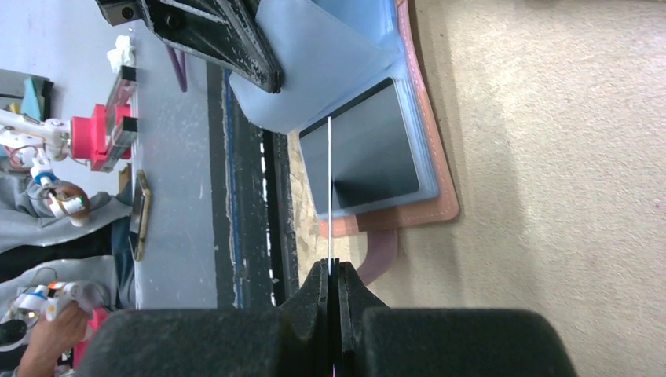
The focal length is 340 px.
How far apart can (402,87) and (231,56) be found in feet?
0.285

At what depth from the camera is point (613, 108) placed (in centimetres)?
11.1

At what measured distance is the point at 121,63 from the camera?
708 millimetres

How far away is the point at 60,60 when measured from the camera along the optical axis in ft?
7.700

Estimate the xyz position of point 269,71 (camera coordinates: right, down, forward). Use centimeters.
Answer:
(-3.2, -5.6, 15.8)

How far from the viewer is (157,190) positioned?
1.833ft

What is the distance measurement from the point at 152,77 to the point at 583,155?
2.174ft

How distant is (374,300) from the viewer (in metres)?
0.092

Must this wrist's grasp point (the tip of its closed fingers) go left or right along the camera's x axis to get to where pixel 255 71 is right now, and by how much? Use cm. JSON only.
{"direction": "left", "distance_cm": 3.8}

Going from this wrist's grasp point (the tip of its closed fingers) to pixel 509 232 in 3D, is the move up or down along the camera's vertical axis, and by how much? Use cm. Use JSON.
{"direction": "up", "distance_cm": 2.0}

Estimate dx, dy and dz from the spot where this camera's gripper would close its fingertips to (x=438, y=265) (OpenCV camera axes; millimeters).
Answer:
(50, -1, 16)

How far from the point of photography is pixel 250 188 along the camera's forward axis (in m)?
0.307

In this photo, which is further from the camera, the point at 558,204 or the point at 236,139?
the point at 236,139

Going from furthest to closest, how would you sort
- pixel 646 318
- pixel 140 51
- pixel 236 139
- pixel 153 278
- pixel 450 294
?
pixel 140 51 → pixel 153 278 → pixel 236 139 → pixel 450 294 → pixel 646 318

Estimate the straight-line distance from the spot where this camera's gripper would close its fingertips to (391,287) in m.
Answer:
0.052

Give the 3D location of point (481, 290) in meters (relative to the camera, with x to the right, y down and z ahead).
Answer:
(0.061, 0.042, 0.146)

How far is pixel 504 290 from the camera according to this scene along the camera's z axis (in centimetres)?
13.8

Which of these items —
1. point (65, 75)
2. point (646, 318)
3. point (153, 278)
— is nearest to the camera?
point (646, 318)

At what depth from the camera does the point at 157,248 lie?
557mm

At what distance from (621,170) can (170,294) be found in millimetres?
542

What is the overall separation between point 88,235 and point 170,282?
0.658 meters

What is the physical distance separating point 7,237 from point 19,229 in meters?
0.027

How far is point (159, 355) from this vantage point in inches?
1.22

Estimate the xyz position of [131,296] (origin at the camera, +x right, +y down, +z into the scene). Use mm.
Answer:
(-557, 280, 907)

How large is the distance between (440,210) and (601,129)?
2.64 inches

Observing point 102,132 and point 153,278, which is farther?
point 102,132

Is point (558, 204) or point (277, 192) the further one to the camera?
point (277, 192)
